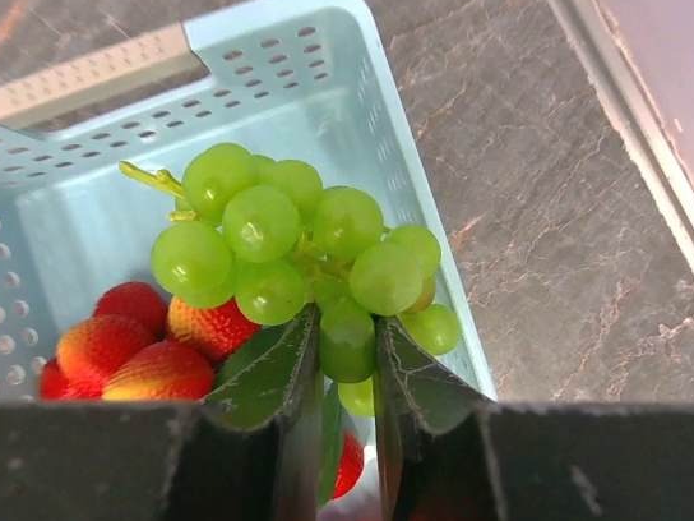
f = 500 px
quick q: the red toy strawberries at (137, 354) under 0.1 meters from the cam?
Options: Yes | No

No

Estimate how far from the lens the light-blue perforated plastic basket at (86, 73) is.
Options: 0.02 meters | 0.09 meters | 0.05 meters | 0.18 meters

0.18 meters

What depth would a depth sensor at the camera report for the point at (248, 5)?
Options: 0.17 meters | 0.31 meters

0.17 meters

